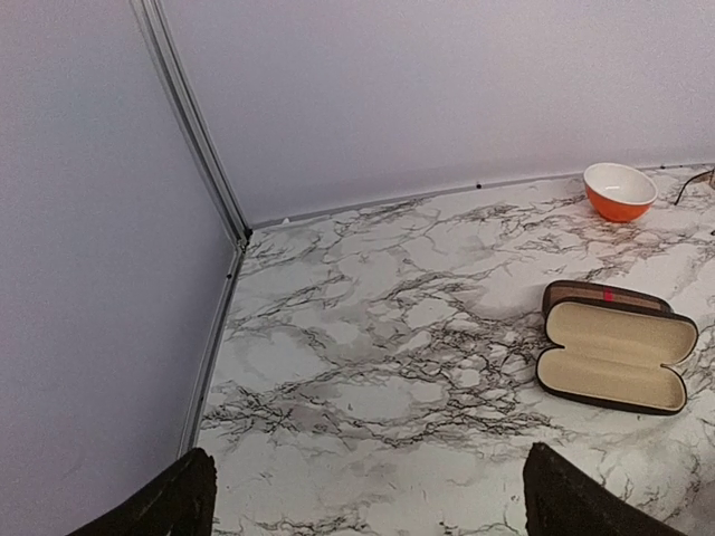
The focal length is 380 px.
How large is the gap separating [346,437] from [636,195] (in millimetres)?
525

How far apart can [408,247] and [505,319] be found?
0.587 feet

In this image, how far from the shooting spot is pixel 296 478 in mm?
313

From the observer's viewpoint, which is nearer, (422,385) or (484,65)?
(422,385)

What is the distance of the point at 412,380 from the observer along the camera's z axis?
1.211ft

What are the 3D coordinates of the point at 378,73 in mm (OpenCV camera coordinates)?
(20, -301, 507)

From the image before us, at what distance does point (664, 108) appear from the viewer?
0.506 m

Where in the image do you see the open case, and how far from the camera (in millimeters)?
(615, 357), 313 millimeters

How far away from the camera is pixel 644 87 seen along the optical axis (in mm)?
487

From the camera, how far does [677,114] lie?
20.04 inches

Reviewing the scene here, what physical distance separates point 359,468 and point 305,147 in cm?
47.9

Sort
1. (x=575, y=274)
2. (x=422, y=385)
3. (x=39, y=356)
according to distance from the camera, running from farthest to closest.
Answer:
(x=575, y=274)
(x=422, y=385)
(x=39, y=356)

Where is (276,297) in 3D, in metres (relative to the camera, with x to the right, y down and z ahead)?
(-0.119, 0.030, 0.501)

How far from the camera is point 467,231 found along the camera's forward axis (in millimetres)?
522

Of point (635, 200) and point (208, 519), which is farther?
point (635, 200)

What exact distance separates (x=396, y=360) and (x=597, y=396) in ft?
0.686

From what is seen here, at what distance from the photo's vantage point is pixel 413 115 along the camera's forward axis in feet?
1.812

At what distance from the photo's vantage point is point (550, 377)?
0.317m
